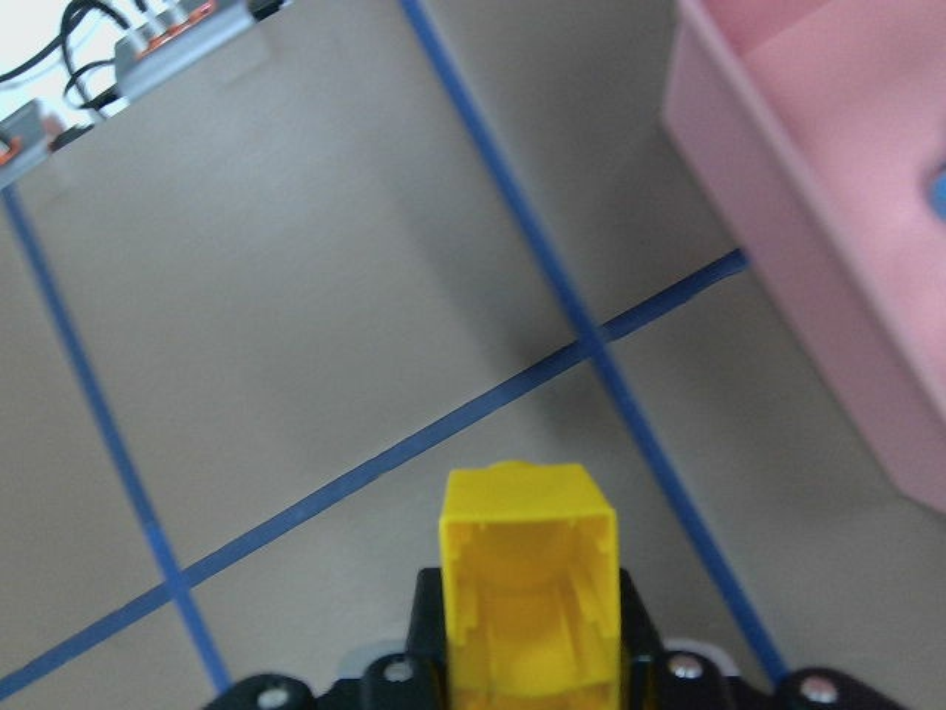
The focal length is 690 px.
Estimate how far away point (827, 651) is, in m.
0.312
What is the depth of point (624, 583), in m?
0.140
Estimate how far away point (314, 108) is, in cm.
36.0
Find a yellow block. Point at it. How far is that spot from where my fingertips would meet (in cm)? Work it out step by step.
Where the fingertips would meet: at (530, 603), depth ≈ 16.0 cm
Yellow block: at (526, 531), depth ≈ 13.4 cm
Forward = object depth - fingertip depth = 13.4 - 16.0 = -2.6 cm
Right of the fingertips ≈ -0.3 cm
Down from the fingertips ≈ -2.3 cm
Distance = sqrt(forward^2 + right^2 + down^2) = sqrt((-2.6)^2 + (-0.3)^2 + (-2.3)^2) = 3.5 cm
